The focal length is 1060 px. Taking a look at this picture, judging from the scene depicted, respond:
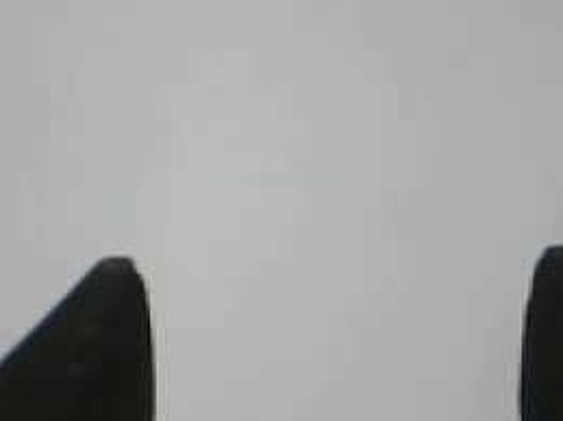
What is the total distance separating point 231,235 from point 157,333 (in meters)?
0.036

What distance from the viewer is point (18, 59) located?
0.351 m

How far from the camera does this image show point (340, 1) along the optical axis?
336 mm

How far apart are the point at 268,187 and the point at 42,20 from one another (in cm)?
9.6

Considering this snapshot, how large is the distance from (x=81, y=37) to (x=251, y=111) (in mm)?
63

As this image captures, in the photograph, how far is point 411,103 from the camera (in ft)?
1.065

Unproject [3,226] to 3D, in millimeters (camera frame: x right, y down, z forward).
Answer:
(-86, 5, 338)

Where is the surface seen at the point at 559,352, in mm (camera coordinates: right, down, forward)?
(27, 14, 104)

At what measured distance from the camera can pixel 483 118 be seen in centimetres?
32.0

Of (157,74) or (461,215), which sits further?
(157,74)

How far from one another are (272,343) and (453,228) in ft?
0.205

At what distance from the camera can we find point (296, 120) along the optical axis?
330mm

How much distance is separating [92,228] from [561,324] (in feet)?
0.807

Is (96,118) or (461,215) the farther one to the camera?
(96,118)

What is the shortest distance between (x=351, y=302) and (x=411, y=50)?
0.264 ft

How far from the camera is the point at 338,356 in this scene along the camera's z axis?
0.312m

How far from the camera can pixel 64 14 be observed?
35.2 cm

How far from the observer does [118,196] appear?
33.4 centimetres

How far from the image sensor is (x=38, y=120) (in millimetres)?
344

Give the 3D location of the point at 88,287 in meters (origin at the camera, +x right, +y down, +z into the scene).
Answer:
(-0.020, 0.008, 0.112)
